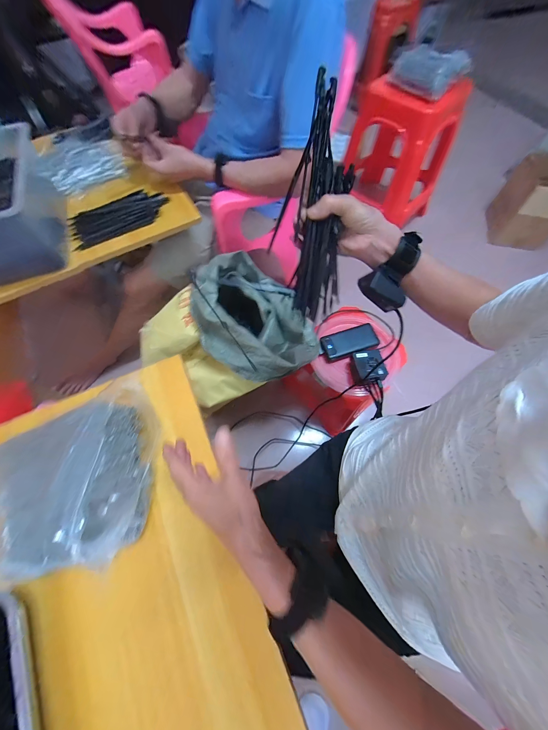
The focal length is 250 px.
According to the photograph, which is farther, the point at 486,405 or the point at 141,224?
the point at 141,224

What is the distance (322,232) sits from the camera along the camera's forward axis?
0.324 m

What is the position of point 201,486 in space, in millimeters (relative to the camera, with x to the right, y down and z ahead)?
(-74, 124, 257)

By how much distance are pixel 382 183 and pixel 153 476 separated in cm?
181.4

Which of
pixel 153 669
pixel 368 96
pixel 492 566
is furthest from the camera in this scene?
pixel 368 96

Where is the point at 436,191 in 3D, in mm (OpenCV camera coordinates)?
(898, -959, 1390)

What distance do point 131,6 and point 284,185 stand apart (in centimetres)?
126.7

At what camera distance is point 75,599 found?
0.332 metres

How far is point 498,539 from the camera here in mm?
174

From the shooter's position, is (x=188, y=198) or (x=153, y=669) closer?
(x=153, y=669)

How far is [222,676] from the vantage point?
306 millimetres

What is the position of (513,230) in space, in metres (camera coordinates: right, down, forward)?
(1.067, -0.599, 1.120)

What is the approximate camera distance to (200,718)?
0.288m

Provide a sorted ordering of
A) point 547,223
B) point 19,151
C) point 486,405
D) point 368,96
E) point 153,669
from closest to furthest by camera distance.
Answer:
point 486,405 → point 153,669 → point 19,151 → point 368,96 → point 547,223

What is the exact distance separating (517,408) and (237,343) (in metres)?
0.446

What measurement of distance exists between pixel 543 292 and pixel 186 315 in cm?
59.1

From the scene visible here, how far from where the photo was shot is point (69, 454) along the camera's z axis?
1.226 ft

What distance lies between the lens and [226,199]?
620mm

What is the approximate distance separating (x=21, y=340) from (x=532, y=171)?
2.218 metres

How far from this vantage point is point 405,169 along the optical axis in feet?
4.318

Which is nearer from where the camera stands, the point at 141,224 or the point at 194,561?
the point at 194,561

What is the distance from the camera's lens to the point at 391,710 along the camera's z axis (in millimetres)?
190

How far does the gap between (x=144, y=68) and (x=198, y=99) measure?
1.996 ft
